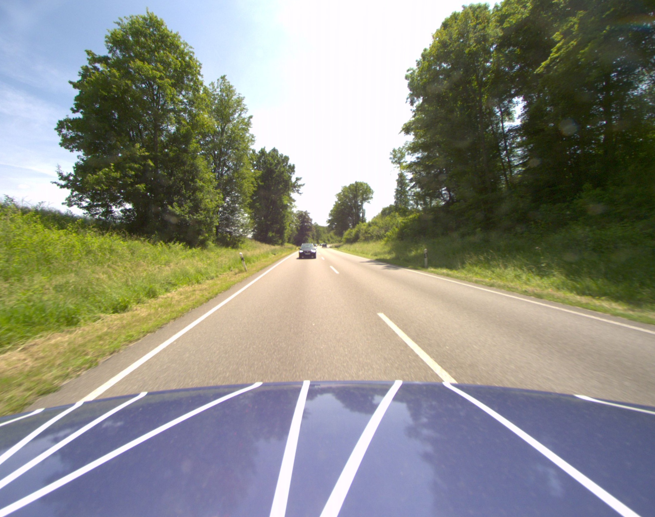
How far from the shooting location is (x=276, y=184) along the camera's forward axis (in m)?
50.3

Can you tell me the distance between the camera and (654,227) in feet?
38.8

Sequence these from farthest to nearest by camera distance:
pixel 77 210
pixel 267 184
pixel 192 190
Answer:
pixel 267 184
pixel 192 190
pixel 77 210

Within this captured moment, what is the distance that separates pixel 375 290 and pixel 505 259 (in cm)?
974

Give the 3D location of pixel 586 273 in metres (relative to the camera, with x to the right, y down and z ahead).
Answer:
(8.88, 0.49, 10.19)

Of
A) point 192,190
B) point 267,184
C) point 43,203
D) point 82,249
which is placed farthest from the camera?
point 267,184

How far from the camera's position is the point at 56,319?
4.91 metres

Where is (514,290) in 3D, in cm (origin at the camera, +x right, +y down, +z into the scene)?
(554, 93, 864)

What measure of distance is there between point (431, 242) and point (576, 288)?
64.9ft

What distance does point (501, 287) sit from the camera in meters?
9.18

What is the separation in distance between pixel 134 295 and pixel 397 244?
32.0 meters

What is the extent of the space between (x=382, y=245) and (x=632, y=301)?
35.6 meters

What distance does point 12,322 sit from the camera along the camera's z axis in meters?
4.25

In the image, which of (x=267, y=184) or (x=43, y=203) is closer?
(x=43, y=203)

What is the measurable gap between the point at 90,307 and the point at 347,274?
33.1ft

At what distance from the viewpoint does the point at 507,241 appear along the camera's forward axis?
60.0 feet

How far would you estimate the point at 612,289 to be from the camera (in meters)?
8.09

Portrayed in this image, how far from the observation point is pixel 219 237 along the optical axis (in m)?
25.8

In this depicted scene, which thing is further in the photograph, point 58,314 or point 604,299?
point 604,299

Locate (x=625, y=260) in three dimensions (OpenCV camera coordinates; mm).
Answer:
(9820, 39, 9835)

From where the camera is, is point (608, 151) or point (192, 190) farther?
point (608, 151)

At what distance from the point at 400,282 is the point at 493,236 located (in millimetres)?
13803

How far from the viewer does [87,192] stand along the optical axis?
14.8 metres
